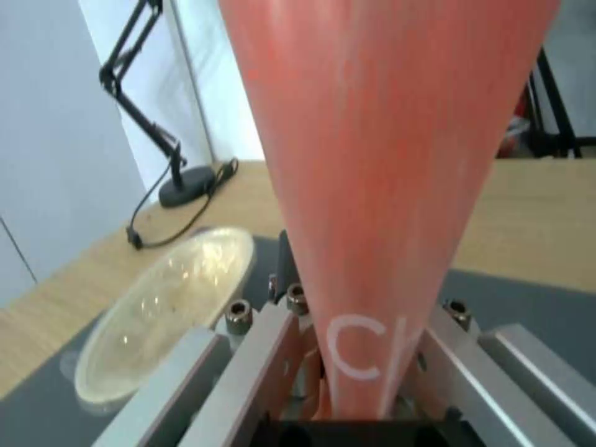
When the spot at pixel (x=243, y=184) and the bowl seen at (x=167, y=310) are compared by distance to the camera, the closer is the bowl seen at (x=167, y=310).
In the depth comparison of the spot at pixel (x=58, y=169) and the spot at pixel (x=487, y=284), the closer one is the spot at pixel (x=487, y=284).
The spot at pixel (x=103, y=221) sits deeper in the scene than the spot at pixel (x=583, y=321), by 31.3 in.
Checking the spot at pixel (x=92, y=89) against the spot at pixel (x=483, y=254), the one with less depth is the spot at pixel (x=483, y=254).
